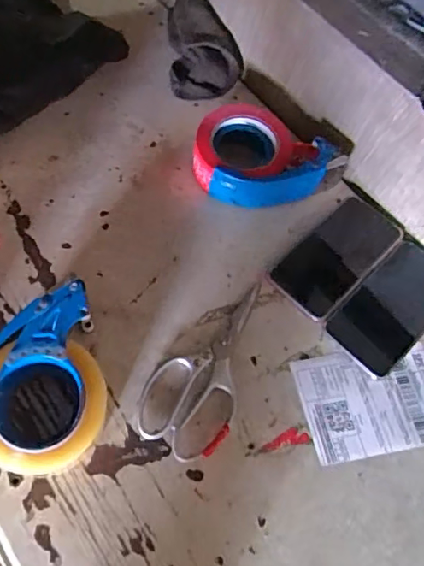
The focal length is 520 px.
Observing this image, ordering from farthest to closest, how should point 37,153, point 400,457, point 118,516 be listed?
point 37,153 > point 400,457 > point 118,516

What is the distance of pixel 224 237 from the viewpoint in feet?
2.015

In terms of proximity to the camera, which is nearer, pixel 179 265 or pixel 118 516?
pixel 118 516

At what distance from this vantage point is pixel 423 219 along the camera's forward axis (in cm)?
62.3

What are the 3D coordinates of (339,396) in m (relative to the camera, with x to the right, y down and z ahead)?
(0.127, 0.112, 0.558)

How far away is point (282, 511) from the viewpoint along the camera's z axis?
50.4 cm

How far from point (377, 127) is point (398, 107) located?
0.041 m

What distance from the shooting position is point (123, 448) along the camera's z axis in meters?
0.502

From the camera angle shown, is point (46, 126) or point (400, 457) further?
point (46, 126)

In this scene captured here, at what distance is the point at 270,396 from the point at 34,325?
9.57 inches

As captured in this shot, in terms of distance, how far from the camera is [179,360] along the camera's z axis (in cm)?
53.7

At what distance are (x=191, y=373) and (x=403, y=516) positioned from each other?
23.0cm

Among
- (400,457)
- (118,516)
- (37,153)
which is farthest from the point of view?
(37,153)

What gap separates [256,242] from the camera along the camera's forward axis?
61.5 cm

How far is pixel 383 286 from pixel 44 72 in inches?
20.87

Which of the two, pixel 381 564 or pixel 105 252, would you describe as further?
pixel 105 252

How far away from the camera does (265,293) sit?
23.22 inches

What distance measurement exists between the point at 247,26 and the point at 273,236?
0.283 meters

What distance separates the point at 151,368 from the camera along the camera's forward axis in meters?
0.535

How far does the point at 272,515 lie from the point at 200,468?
2.92 inches

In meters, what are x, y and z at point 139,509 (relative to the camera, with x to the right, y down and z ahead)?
(-0.065, 0.199, 0.481)

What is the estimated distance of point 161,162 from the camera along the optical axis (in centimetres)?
64.6

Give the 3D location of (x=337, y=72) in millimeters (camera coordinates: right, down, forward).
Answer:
(144, -244, 600)
